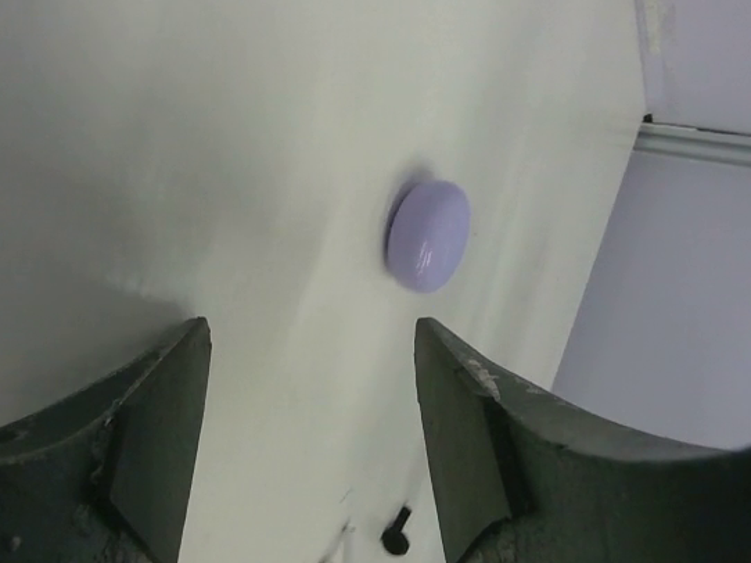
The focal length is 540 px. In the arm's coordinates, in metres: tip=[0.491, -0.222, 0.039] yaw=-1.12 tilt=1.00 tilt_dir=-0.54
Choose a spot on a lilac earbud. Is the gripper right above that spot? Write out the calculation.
Lilac earbud: at (428, 232)
Where the gripper would land: (245, 304)
Offset right in the picture ≈ 0.086 m
Offset up in the picture ≈ 0.003 m
Picture right, in the arm's axes = (cos(yaw), sin(yaw)) = (cos(-1.12), sin(-1.12)) = (0.436, -0.900)
Picture up, in the arm's axes = (-sin(yaw), cos(yaw)) = (0.900, 0.436)
Move = offset right * picture right + offset up * picture up = 0.086 * (0.436, -0.900) + 0.003 * (0.900, 0.436) = (0.040, -0.076) m
Goal = tip + move = (0.491, -0.222) + (0.040, -0.076) = (0.531, -0.298) m
Length of the move = sqrt(0.040^2 + (-0.076)^2) = 0.086 m
Lined up (within 0.02 m)? 0.086 >= 0.02, so no
